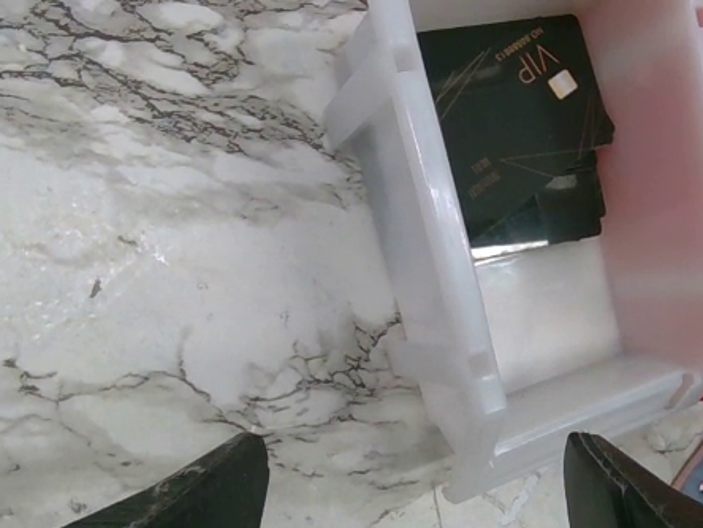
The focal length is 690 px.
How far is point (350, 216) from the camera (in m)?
0.265
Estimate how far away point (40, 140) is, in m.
0.224
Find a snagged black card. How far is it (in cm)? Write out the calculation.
Position in the image: (526, 124)
Edge pixels: (501, 25), (555, 240)
Span in the image = √((555 - 501)² + (240 - 25)²) = 222 px
True span ≈ 8.4 cm
Distance = focal length · true span / span in the image = 690 · 8.4 / 222 = 26.1 cm
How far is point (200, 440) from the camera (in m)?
0.248
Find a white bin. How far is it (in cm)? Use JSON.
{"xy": [675, 281], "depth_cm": 27.3}
